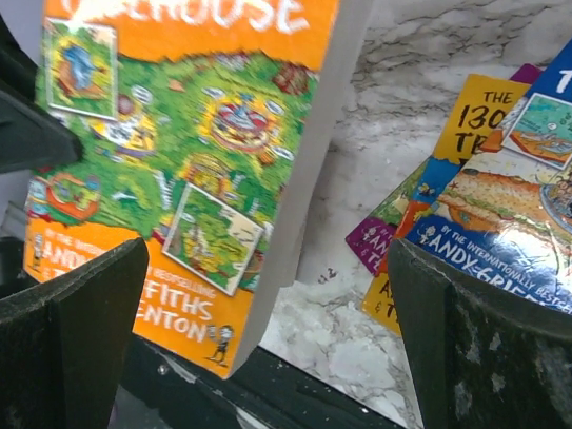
The side of the gripper that the blue book near (523, 220) is on is the right.
Measured from the camera, the blue book near (523, 220) is 0.245 metres away.
